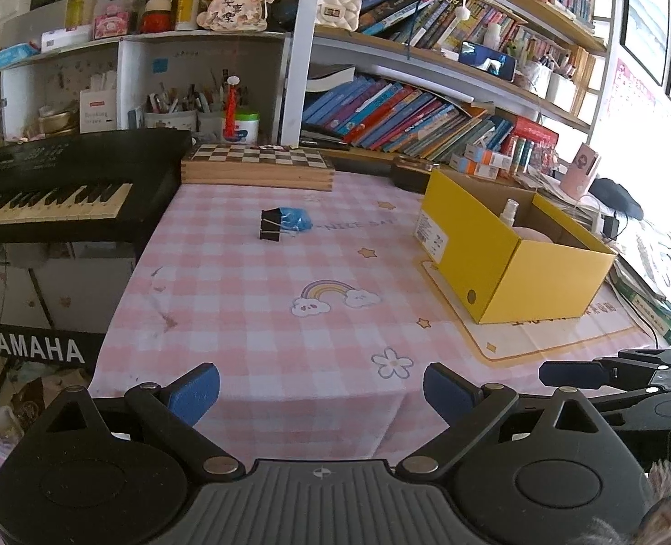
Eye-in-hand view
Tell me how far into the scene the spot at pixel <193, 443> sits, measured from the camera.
63 millimeters.
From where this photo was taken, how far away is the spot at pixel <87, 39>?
500 millimeters.
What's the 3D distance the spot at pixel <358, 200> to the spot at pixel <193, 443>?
594 millimeters.
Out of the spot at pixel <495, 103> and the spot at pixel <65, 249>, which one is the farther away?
The spot at pixel <495, 103>.
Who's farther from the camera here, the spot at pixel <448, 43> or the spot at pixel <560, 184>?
The spot at pixel <560, 184>.
